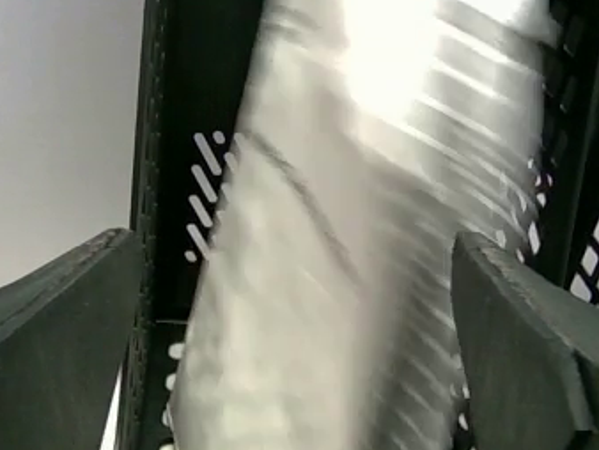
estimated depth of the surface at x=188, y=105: 0.355 m
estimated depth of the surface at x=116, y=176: 0.414 m
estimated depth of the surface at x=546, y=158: 0.289 m
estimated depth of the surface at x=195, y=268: 0.414 m
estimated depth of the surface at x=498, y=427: 0.114 m
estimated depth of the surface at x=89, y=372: 0.125 m
